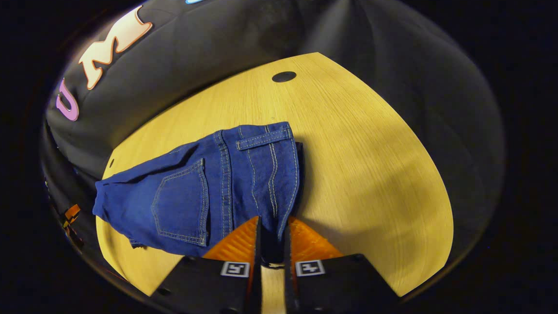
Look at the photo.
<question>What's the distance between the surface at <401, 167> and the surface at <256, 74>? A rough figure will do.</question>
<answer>They're about 406 millimetres apart.</answer>
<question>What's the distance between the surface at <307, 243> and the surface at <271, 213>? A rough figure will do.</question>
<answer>They're about 52 millimetres apart.</answer>
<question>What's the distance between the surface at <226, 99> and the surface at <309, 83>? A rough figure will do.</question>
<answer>They're about 194 millimetres apart.</answer>
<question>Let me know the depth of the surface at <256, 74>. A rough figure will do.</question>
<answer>It's roughly 369 millimetres from the lens.</answer>
